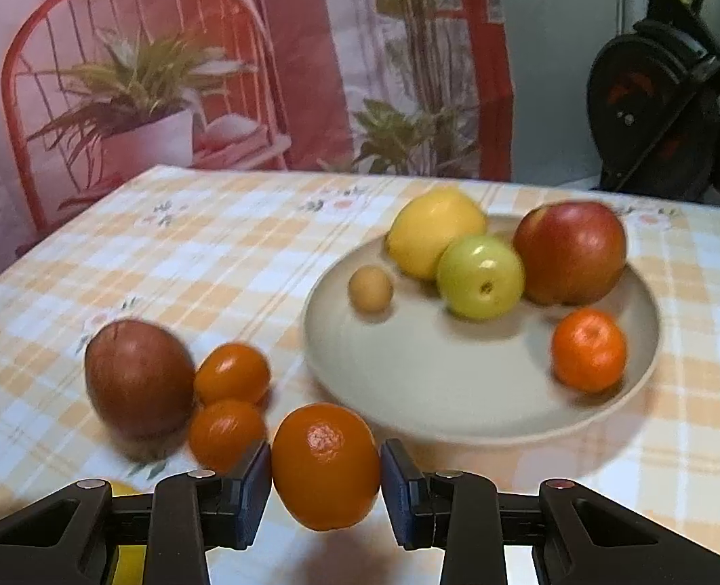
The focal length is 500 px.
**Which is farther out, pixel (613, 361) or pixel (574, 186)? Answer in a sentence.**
Seen from the camera, of pixel (613, 361) and pixel (574, 186) the further one is pixel (574, 186).

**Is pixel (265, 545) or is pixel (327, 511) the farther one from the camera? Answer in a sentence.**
When pixel (265, 545) and pixel (327, 511) are compared by camera distance, the farther is pixel (265, 545).

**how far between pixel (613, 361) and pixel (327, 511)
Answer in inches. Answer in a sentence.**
From pixel (613, 361) to pixel (327, 511) it is 5.9 inches.

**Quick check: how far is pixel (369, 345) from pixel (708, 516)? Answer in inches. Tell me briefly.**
Straight-line distance, pixel (369, 345) to pixel (708, 516): 7.8 inches.

